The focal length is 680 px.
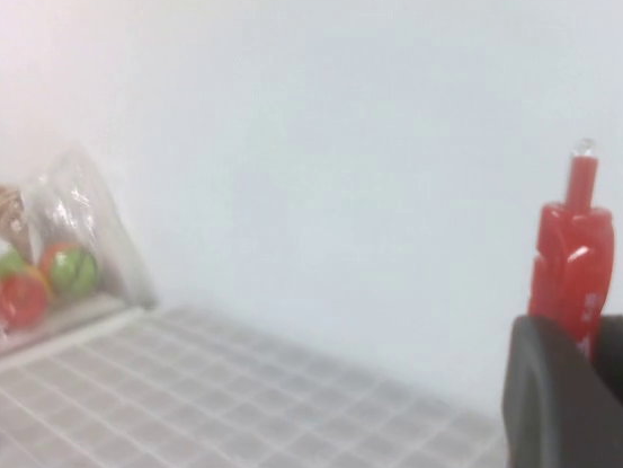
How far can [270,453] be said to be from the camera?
0.55 metres

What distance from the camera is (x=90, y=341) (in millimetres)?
803

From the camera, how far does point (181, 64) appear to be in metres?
0.71

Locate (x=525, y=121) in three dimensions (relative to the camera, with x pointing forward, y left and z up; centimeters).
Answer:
(47.8, -15.0, 7.9)

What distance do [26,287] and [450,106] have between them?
1.986ft

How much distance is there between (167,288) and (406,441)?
41.7 centimetres

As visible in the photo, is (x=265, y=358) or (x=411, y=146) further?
(x=265, y=358)

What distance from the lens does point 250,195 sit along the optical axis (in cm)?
70.0

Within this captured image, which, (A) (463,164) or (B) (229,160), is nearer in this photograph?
(A) (463,164)

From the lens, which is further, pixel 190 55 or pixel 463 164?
pixel 190 55

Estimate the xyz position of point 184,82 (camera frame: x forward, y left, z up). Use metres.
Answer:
(0.719, 0.134, 0.159)

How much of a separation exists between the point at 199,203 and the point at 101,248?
21.7cm

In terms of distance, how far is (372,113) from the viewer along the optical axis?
0.56 meters

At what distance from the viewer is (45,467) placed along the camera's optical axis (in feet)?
1.82

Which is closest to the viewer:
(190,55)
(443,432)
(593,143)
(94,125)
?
(593,143)

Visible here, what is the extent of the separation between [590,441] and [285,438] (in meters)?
0.52

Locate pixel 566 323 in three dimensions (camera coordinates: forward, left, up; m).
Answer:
(0.118, -0.044, -0.015)

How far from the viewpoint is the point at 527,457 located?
102 millimetres

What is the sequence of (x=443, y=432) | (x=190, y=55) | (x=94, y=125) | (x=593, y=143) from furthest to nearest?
(x=94, y=125) > (x=190, y=55) > (x=443, y=432) > (x=593, y=143)

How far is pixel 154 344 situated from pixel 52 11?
0.43m

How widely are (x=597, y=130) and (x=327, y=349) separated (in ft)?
1.15

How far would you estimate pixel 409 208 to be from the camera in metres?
0.57

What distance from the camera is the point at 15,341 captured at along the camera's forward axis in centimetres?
81.1
